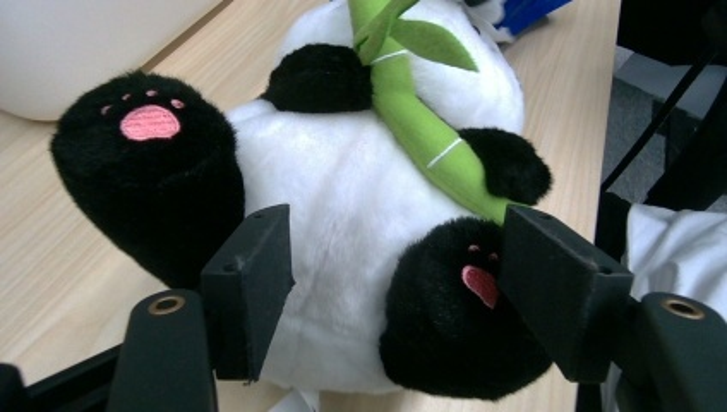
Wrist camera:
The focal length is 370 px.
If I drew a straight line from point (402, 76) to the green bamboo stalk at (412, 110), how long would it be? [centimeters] 1.5 centimeters.
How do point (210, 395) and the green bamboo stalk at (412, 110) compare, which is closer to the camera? Point (210, 395).
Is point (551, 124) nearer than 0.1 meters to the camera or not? No.
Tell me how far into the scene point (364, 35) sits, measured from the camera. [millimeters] 142 millimeters.
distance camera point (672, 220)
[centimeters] 35.4 centimeters.
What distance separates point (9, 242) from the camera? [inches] 8.1 inches.
